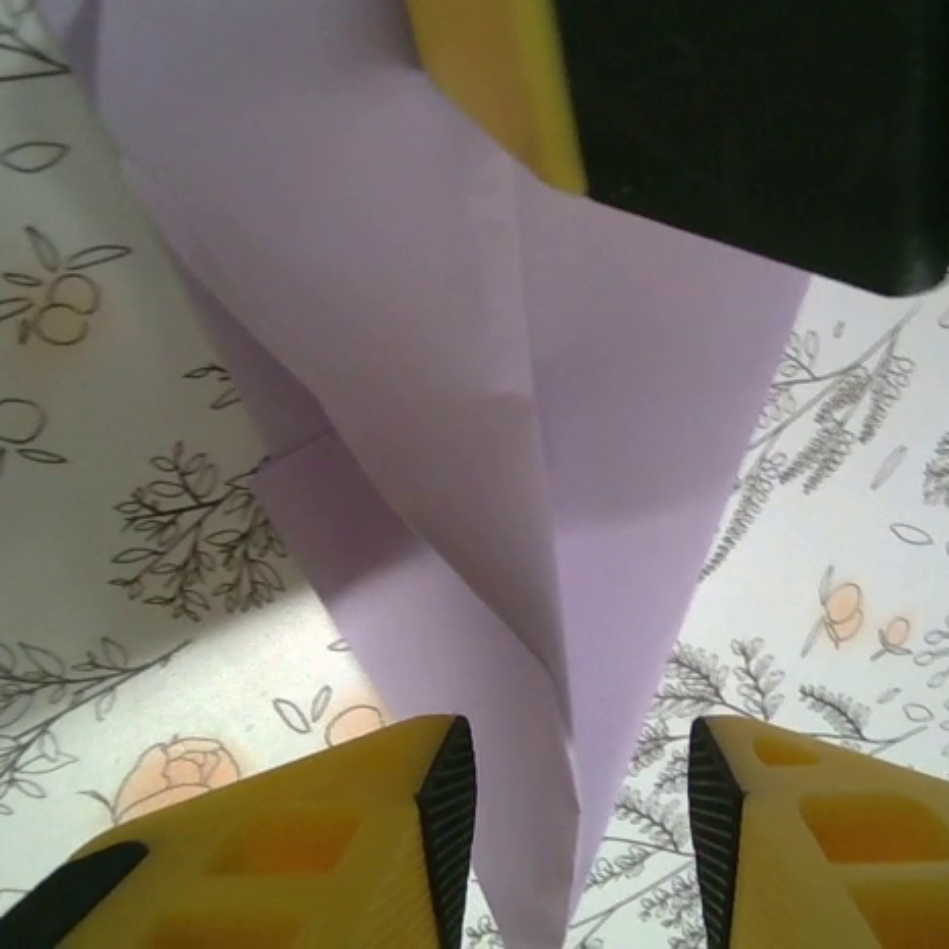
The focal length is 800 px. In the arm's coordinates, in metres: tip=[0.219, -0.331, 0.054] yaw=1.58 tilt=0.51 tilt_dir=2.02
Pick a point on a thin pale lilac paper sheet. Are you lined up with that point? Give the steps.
Thin pale lilac paper sheet: pixel (503, 376)
Where the gripper would land: (470, 625)
Error right in the image ≈ 0.007 m
Error up in the image ≈ 0.039 m
Image right, in the arm's axes = (cos(yaw), sin(yaw)) = (cos(1.58), sin(1.58)) = (-0.009, 1.000)
Image up, in the arm's axes = (-sin(yaw), cos(yaw)) = (-1.000, -0.009)
Move = error right × image right + error up × image up = 0.007 × (-0.009, 1.000) + 0.039 × (-1.000, -0.009) = (-0.039, 0.007) m
Goal = tip + move = (0.219, -0.331) + (-0.039, 0.007) = (0.180, -0.324) m
Length of the move = √((-0.039)² + 0.007²) = 0.040 m
Lined up (within 0.02 m)? 0.040 ≥ 0.02, so no
